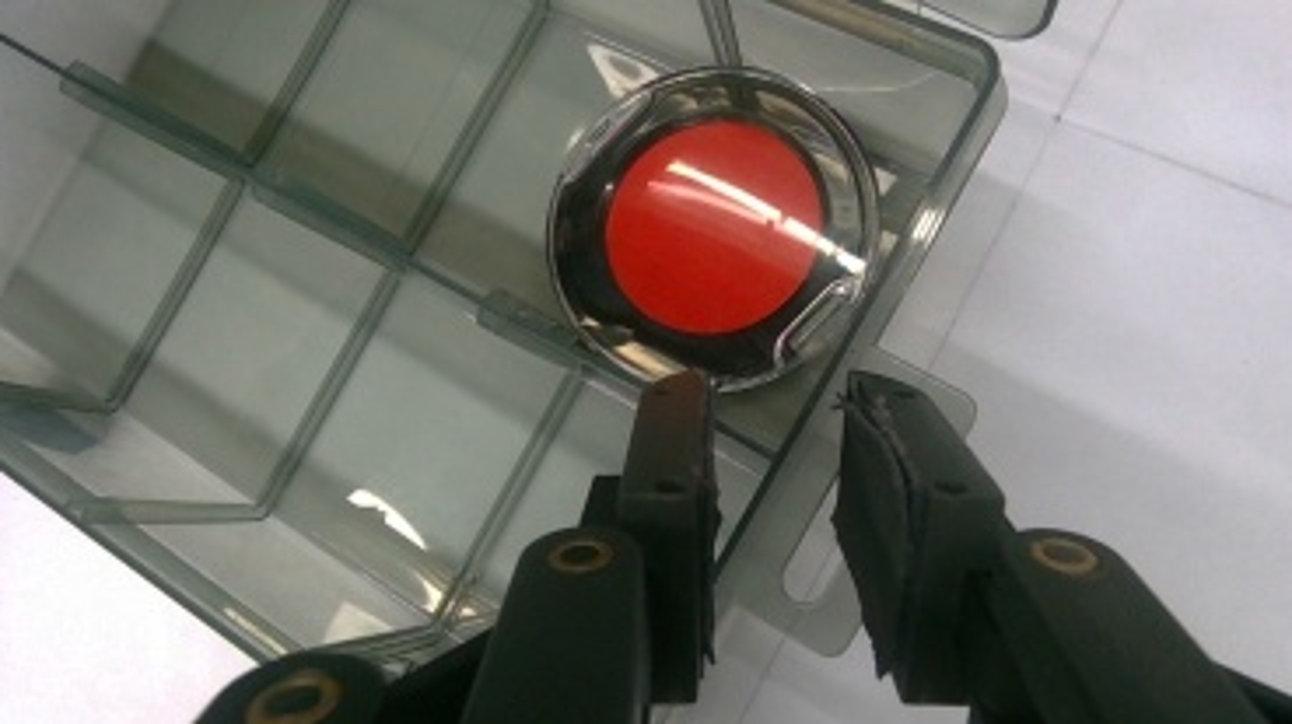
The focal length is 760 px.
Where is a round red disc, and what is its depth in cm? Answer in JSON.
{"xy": [716, 208], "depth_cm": 13.7}
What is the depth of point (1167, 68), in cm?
13.9
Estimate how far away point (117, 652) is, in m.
0.166
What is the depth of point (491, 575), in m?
0.150
